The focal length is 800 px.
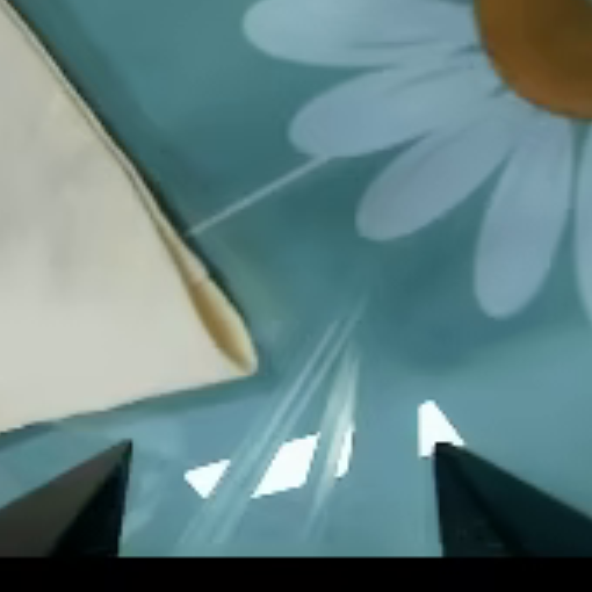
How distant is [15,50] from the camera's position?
0.182 m

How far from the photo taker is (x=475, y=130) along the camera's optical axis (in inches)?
6.11

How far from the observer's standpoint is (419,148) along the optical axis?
16.1 centimetres

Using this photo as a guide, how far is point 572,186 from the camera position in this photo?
15.4 cm

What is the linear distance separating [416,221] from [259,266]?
0.042 metres

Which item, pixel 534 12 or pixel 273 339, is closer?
pixel 534 12

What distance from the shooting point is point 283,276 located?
7.57 inches

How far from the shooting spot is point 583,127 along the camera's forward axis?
0.483 feet

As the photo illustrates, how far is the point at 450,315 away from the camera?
0.181 metres

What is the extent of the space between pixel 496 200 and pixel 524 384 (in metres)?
0.047

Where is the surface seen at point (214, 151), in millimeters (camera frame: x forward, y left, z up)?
(180, 18, 33)

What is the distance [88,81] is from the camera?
18.1cm

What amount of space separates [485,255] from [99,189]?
93mm

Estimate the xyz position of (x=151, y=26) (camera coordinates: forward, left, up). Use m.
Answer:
(0.168, 0.030, 0.057)

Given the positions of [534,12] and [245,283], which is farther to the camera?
[245,283]

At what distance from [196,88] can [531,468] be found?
12.0 cm

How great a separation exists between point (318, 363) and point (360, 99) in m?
0.071

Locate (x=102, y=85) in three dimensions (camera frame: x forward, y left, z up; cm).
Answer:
(18.0, 4.4, 4.8)

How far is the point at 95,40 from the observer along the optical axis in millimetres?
175

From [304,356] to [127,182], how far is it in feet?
0.202
